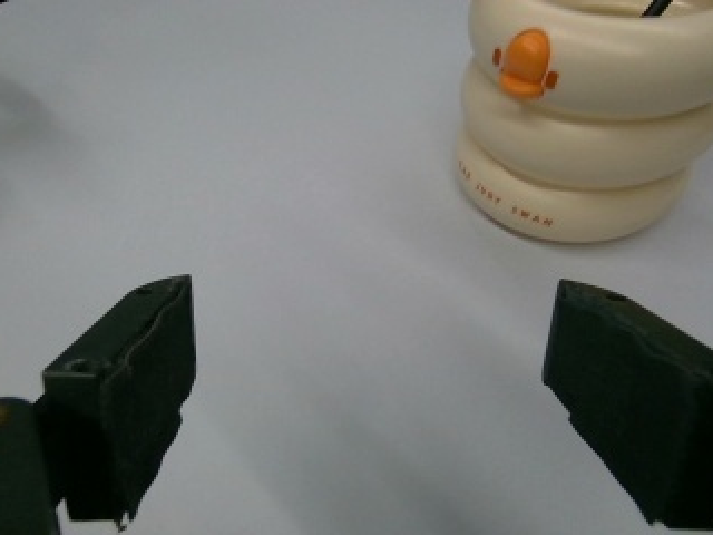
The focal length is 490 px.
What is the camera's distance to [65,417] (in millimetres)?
62

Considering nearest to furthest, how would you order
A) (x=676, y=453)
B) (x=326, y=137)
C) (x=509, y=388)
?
(x=676, y=453), (x=509, y=388), (x=326, y=137)

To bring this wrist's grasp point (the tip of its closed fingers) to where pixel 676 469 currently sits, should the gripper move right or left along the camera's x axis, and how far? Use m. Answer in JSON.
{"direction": "right", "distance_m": 0.044}

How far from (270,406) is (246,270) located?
71mm

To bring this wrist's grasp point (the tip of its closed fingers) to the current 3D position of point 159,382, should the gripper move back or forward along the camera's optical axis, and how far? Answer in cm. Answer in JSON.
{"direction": "back", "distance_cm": 3.5}

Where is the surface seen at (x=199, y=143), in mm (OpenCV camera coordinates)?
(-99, -77, 296)

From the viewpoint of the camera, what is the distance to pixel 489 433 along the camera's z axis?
0.579ft

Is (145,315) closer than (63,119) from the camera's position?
Yes

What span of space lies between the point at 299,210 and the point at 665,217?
174 mm

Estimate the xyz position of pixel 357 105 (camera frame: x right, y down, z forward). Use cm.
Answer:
(0.0, -10.2, 30.6)

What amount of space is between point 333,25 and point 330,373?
293mm

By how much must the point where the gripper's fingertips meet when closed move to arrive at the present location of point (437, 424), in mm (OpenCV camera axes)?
(29, 51, 67)

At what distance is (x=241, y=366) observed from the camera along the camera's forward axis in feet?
0.654

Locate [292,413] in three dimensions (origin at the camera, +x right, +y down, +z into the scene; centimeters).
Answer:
(-2.5, 5.6, 18.5)

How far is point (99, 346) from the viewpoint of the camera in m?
0.068

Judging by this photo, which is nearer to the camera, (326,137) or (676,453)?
(676,453)

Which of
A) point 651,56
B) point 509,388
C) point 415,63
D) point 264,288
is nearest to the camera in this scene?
point 651,56

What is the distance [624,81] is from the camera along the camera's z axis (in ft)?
0.525

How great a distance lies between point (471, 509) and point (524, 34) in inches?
6.24

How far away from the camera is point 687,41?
15.5 cm

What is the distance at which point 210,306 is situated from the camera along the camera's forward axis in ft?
0.719

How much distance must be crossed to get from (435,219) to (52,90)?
32.1cm

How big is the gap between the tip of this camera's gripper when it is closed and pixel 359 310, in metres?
0.100

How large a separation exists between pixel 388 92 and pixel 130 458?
286 millimetres

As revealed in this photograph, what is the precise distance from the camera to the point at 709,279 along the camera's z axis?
0.693ft

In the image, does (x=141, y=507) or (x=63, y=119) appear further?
(x=63, y=119)

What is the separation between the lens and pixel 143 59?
0.374 meters
